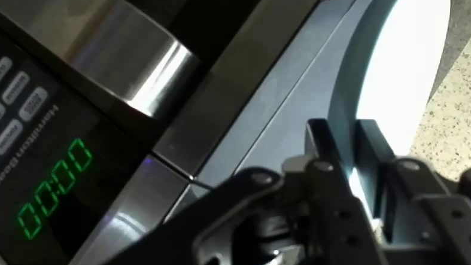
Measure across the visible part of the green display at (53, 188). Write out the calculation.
Real size: about 4.3 cm
Opposite edges: (22, 230), (85, 147)
Size in the image = sqrt((85 - 22)^2 + (230 - 147)^2) = 104 px
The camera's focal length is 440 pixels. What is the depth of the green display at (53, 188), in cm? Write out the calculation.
Depth = focal length * real size / size in the image = 440 * 4.3 / 104 = 18.2 cm
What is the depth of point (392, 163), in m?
0.135
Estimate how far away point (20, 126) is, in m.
0.204
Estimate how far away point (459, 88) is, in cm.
50.3
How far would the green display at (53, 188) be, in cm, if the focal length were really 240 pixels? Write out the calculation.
Depth = focal length * real size / size in the image = 240 * 4.3 / 104 = 9.9 cm
